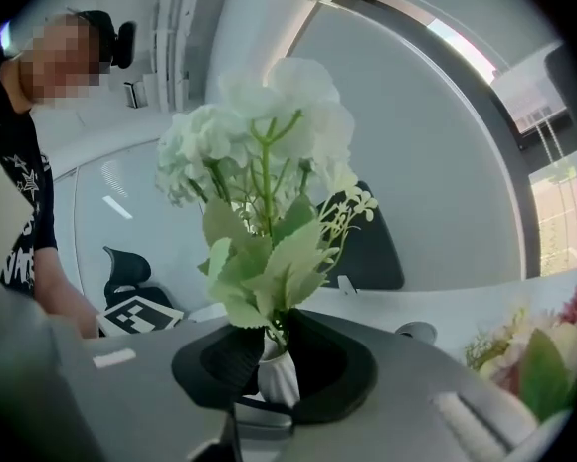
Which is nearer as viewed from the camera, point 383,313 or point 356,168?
point 383,313

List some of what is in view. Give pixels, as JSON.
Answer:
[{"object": "vase", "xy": [278, 377]}]

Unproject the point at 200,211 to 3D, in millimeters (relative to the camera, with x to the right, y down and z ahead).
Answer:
(-709, -161, 1100)

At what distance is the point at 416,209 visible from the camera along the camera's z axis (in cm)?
31.7

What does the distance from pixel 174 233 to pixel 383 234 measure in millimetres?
1263

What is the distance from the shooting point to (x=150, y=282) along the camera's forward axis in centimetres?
80.7

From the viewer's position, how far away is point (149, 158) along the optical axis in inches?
38.27

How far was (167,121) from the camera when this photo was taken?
1103 millimetres

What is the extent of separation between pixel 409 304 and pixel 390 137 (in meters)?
0.39

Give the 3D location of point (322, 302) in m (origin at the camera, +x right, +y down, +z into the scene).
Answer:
(0.099, 0.203, 0.400)

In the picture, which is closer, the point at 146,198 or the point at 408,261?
the point at 408,261

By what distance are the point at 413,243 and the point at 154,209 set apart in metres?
1.51

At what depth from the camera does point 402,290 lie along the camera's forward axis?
271mm

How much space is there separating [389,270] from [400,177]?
24.5cm

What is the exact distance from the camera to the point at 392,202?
368 millimetres

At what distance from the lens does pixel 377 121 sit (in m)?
0.33

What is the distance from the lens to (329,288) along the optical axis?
0.47 meters

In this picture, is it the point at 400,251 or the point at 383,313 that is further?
the point at 400,251
